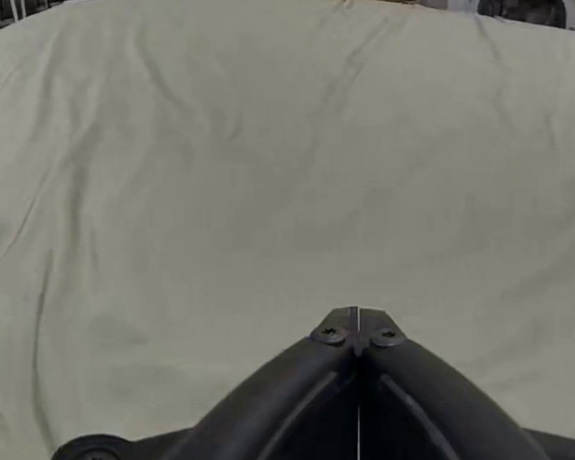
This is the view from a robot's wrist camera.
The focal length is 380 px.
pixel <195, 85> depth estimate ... 0.425 m
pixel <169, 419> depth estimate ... 0.184 m
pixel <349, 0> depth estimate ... 0.733 m
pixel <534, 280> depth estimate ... 0.216 m
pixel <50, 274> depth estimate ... 0.244 m
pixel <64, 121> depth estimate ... 0.378 m
